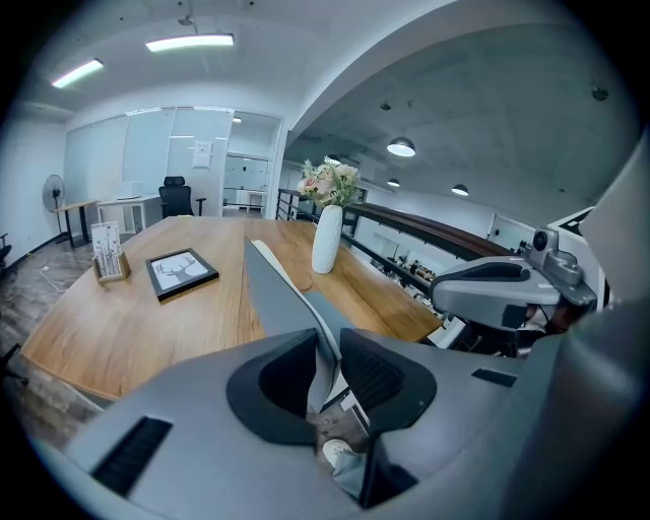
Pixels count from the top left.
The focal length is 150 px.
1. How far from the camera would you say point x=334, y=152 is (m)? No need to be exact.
4.97 m
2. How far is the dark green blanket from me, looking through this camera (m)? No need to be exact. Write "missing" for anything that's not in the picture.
missing
